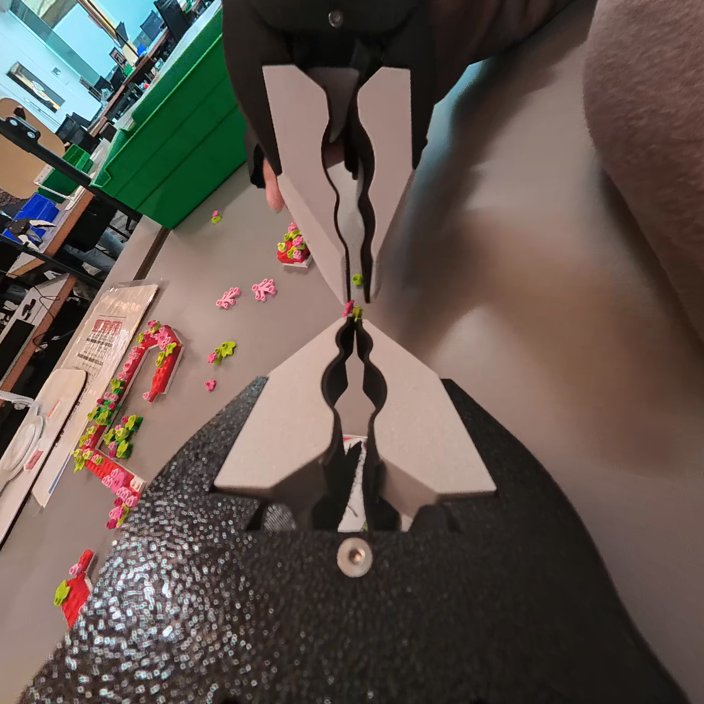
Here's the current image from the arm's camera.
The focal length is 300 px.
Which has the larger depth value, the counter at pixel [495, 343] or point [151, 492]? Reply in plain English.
I think the counter at pixel [495, 343].
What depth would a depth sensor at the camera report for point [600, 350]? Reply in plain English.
It's roughly 12.3 cm from the lens.
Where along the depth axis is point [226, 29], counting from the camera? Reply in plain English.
Roughly 11.6 cm.
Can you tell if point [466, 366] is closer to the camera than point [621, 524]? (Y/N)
N.
